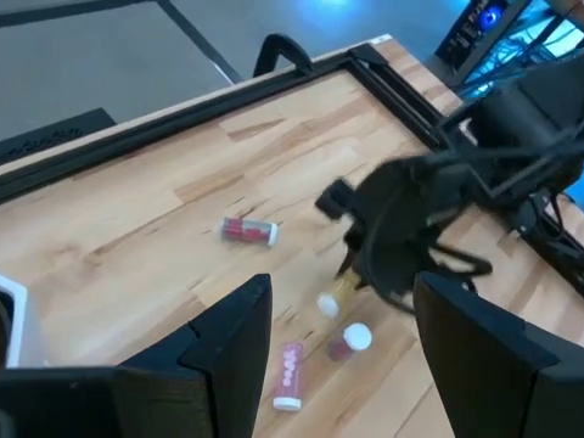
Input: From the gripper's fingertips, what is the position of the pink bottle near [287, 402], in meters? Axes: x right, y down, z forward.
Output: [-0.028, 0.152, 0.266]
